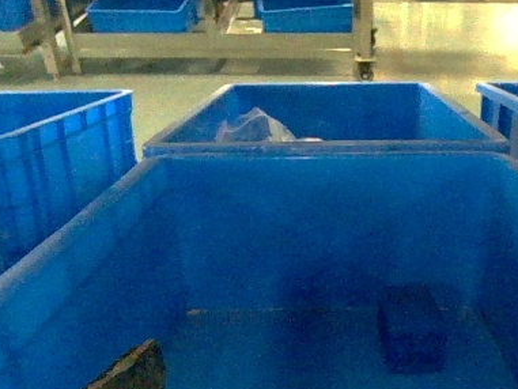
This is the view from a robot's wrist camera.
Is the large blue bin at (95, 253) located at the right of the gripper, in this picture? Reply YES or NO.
NO
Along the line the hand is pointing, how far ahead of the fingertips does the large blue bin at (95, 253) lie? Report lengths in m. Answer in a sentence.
The approach-axis offset between the TCP and the large blue bin at (95, 253) is 0.214 metres.
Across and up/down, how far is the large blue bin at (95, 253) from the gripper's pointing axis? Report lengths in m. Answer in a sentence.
In the end effector's frame, pointing the fingers straight at the large blue bin at (95, 253) calls for a shift of 0.159 metres left and 0.113 metres down.
